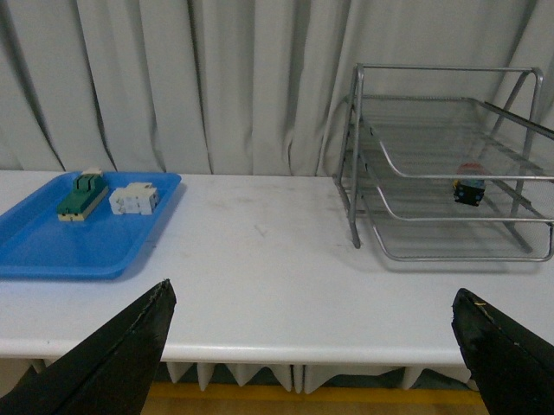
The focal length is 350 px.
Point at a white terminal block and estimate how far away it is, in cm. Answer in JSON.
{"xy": [135, 197], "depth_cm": 61.6}
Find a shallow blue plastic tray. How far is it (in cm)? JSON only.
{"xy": [52, 246], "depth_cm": 54.7}
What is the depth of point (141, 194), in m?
0.62
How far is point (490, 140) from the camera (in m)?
0.65
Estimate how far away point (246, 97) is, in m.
0.67
